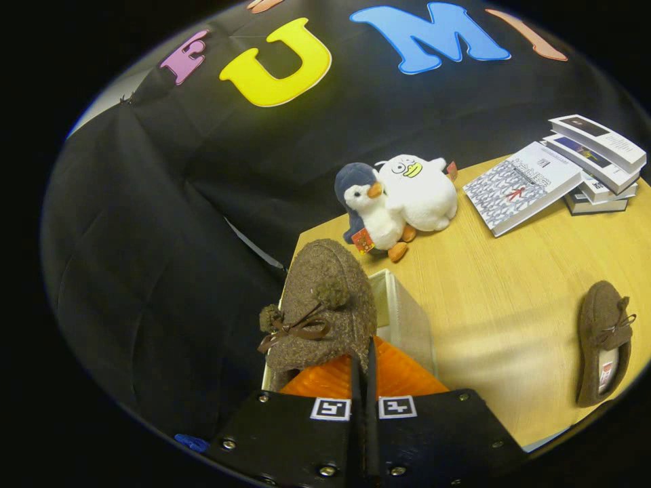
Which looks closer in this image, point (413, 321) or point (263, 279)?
point (413, 321)

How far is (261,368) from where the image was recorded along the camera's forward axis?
0.756 meters

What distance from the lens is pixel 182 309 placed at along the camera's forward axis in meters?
0.636

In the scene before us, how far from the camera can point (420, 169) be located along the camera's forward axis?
0.404 meters

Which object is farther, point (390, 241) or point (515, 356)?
point (390, 241)

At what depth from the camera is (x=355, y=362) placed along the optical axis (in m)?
0.101

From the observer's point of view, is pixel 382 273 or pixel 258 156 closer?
pixel 382 273

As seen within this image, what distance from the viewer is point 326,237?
2.333 feet

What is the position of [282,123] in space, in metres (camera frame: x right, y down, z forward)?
(-0.141, -0.396, 0.551)

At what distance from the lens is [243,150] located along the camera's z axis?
63.9cm

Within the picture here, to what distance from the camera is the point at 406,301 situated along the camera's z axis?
0.245 metres

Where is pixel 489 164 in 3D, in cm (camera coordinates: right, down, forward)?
(44.2, -26.7, 45.8)

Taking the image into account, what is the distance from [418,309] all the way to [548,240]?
0.295 metres

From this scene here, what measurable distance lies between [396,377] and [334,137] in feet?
2.083

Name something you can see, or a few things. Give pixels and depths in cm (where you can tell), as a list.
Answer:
- plush penguin (368, 213): 43.2 cm
- white plush duck (419, 194): 39.5 cm
- open storage box (408, 319)
- wooden table (520, 297): 24.2 cm
- open booklet (520, 187): 29.8 cm
- brown fuzzy shoe (320, 308)

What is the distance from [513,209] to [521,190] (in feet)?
0.192

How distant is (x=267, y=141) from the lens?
605 millimetres

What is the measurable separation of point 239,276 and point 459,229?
78.0cm
